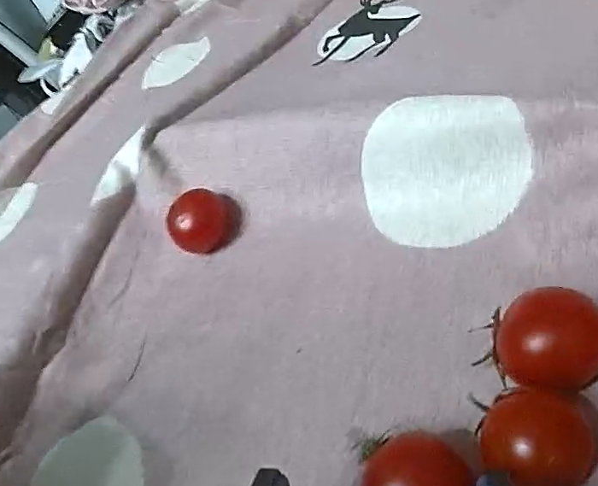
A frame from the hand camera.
- Depth of the point at (447, 395) from the viewer, in cm?
= 14.5
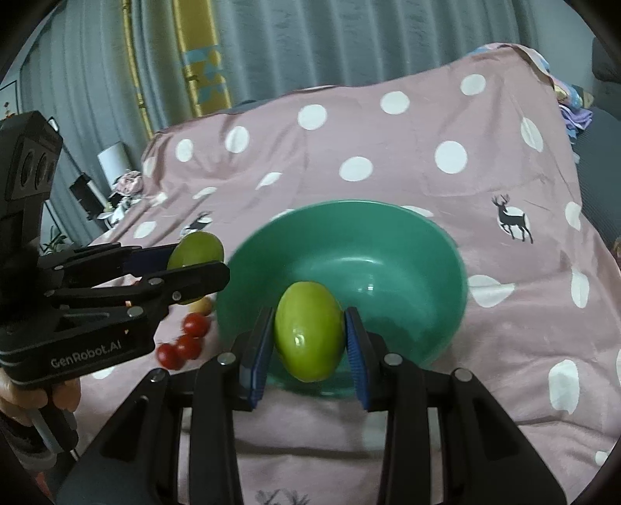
- Depth of the point at (357, 99) from the viewer, in cm?
= 47.4
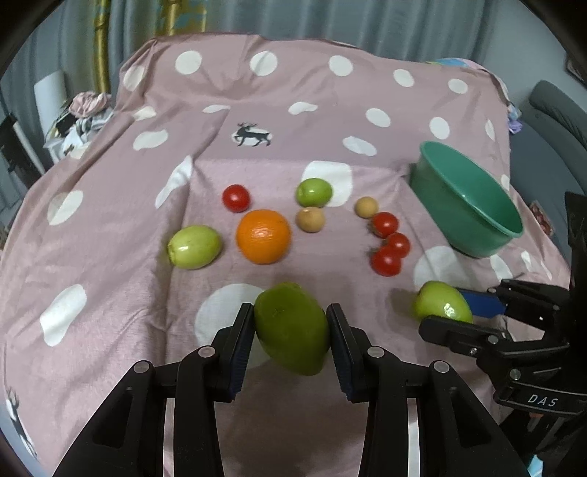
- Depth of the point at (239, 337) from the viewer, in cm?
= 8.8
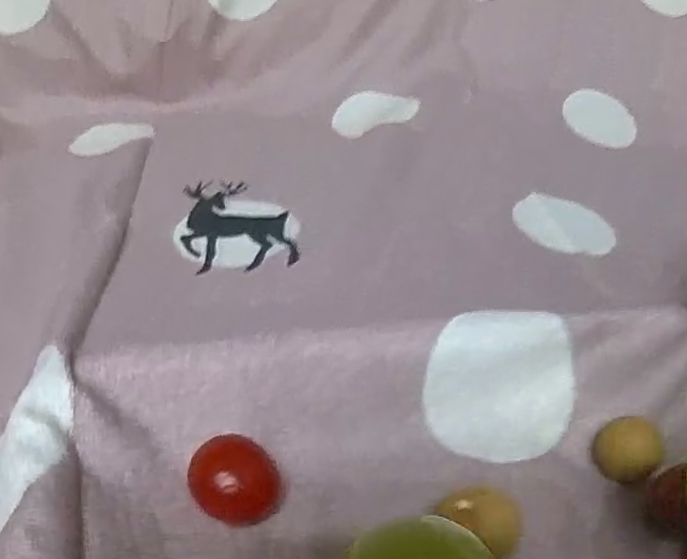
- Depth of the point at (376, 298) from the viewer, in cm?
= 30.5
